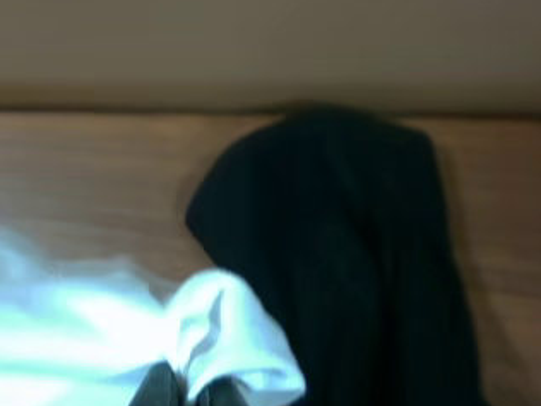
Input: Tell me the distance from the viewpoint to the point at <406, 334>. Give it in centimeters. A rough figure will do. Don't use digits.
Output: thirty-four centimetres
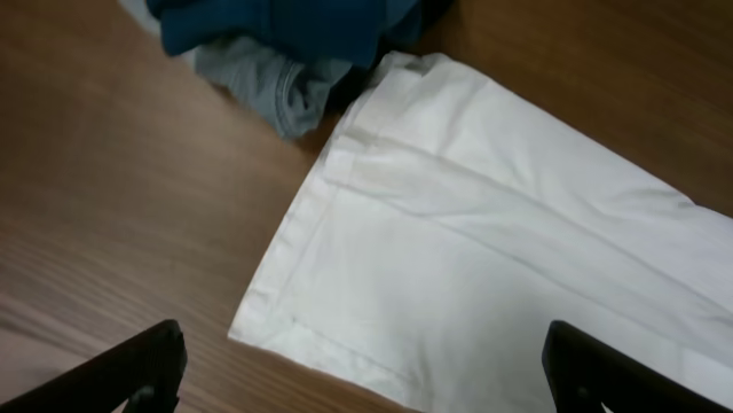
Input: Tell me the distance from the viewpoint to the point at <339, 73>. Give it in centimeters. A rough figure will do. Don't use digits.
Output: twenty-nine centimetres
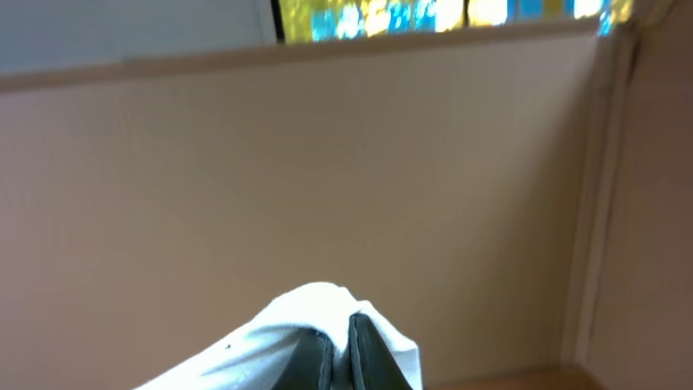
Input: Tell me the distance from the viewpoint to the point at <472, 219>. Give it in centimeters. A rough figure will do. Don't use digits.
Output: seventy-four centimetres
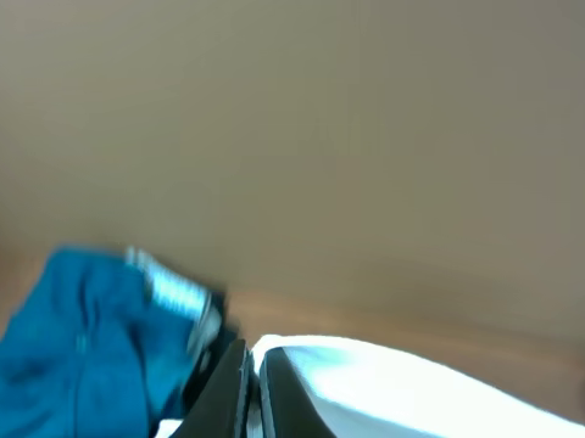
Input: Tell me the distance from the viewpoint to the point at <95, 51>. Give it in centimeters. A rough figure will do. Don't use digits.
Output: forty-one centimetres
